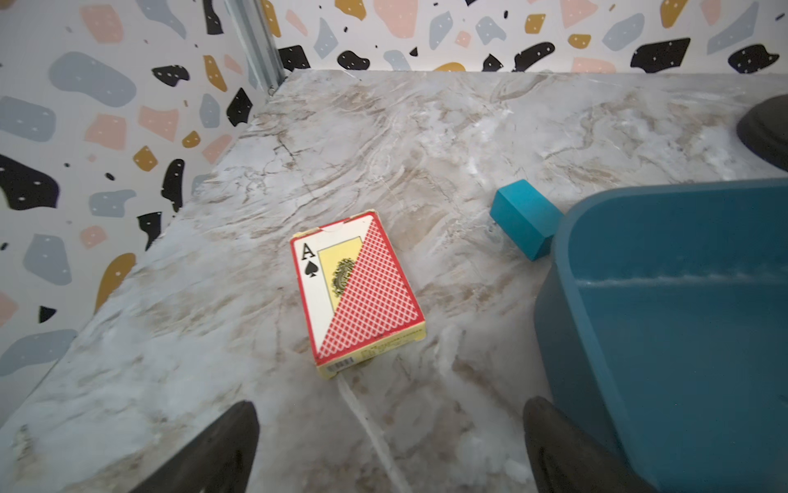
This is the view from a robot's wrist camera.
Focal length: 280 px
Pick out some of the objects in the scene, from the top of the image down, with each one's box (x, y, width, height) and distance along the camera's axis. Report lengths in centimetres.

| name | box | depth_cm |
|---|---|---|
| teal rectangular block | [490, 180, 73, 81] | 18.9 |
| red playing card box | [291, 211, 135, 167] | 16.5 |

